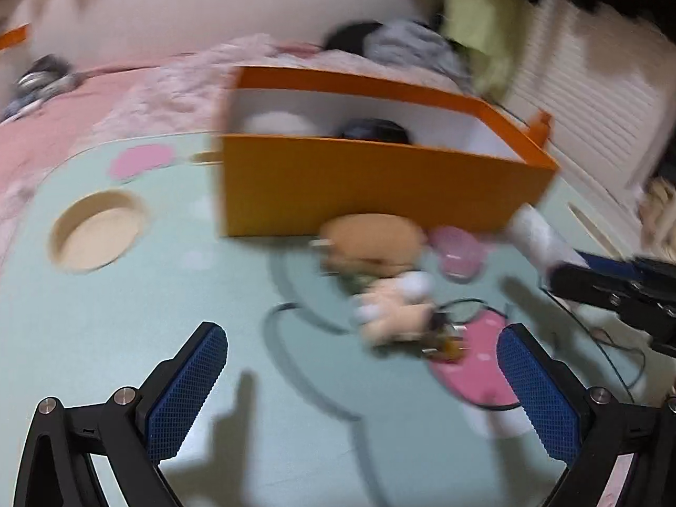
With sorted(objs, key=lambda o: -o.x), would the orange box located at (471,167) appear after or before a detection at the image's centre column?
before
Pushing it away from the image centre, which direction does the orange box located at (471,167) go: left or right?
right
